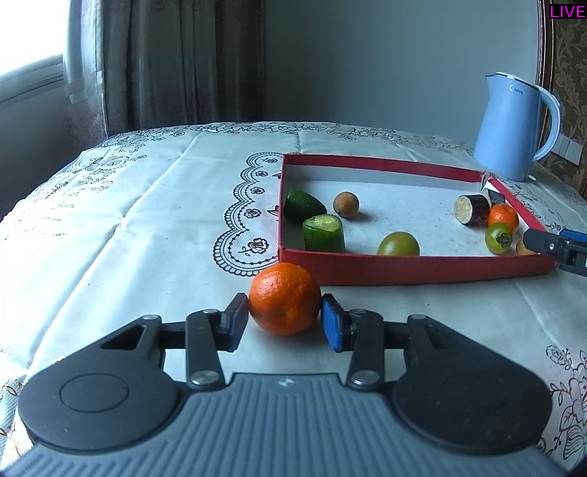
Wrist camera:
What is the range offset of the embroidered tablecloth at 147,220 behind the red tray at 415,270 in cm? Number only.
7.9
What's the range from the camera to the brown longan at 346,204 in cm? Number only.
26.1
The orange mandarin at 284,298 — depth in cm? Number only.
13.6
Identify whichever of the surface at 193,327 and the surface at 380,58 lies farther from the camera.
surface at 380,58
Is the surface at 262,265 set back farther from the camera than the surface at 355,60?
Nope
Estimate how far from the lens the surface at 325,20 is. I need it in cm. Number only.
92.5
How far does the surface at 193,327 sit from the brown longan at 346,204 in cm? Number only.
20.4
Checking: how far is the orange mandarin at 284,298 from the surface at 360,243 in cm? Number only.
12.6
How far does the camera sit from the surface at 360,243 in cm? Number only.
24.0
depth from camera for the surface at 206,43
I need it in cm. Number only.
75.9
